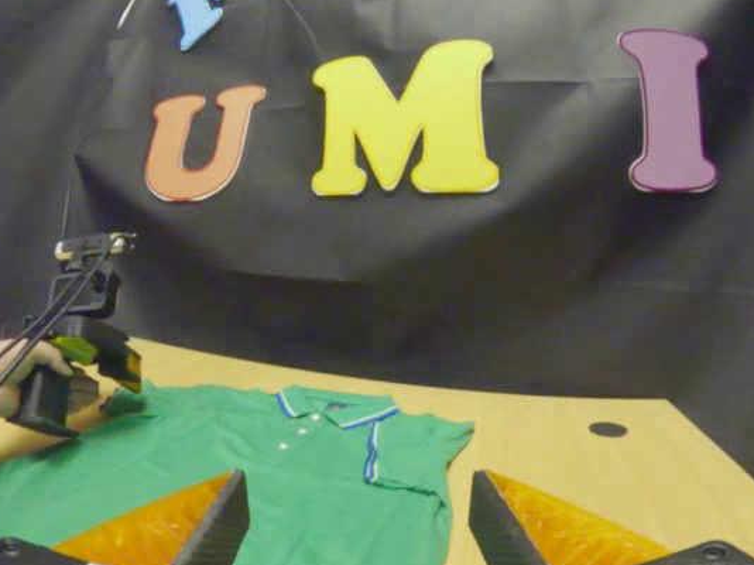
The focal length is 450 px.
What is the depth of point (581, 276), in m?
0.65
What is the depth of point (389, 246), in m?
0.77
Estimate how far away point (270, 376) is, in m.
0.75
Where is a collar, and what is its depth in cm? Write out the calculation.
Location: (301, 401)
Opposite edges: (279, 402), (390, 415)
Size in pixels = sqrt((390 - 279)**2 + (415 - 402)**2) = 112 px
Real size ~ 15.5 cm
Depth = focal length * real size / size in pixels = 450 * 15.5 / 112 = 62.3 cm
